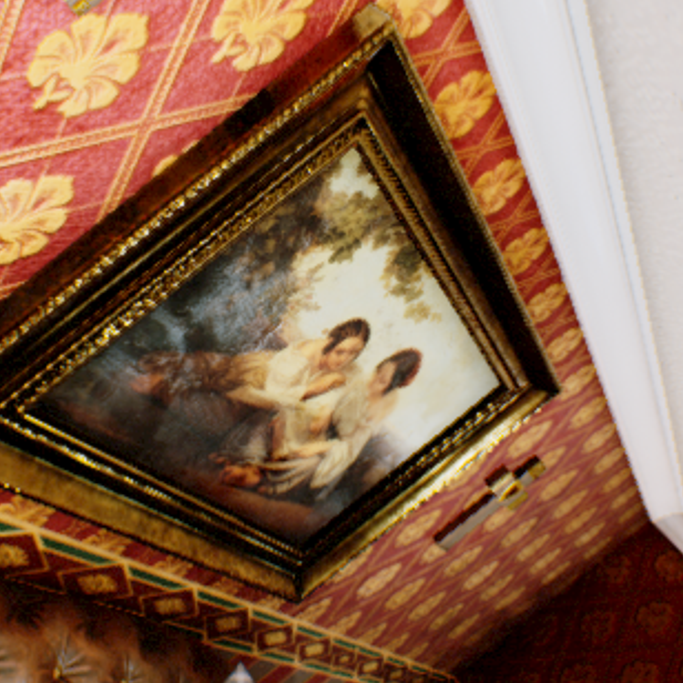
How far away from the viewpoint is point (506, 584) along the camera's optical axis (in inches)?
183

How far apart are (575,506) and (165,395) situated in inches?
123

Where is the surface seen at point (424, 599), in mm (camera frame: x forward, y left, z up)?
(4102, -432, -1348)

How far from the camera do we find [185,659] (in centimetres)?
270

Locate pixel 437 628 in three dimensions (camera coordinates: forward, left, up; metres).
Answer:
(4.55, -0.55, -1.65)

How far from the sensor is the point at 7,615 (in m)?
2.04

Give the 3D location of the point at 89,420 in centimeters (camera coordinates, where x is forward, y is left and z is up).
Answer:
(184, 65, -19)

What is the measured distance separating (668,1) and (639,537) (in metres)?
4.64

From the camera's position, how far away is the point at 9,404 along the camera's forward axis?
5.34 ft

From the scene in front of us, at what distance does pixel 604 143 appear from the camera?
198 cm

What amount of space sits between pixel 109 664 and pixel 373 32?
2.01m

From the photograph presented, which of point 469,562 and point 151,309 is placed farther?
point 469,562

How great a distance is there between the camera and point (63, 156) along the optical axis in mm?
1338

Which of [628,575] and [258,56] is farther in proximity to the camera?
[628,575]

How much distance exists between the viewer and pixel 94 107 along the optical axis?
130 centimetres

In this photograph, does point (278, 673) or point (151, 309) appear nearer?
point (151, 309)

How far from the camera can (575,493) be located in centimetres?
420

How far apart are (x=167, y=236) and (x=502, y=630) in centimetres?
459

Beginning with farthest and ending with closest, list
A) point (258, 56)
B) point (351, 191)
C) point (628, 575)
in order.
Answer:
point (628, 575)
point (351, 191)
point (258, 56)

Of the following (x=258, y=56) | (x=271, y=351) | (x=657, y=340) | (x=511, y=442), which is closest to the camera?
(x=258, y=56)

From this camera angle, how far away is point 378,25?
1396mm

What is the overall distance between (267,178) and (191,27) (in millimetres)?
385

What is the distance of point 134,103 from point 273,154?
0.34m
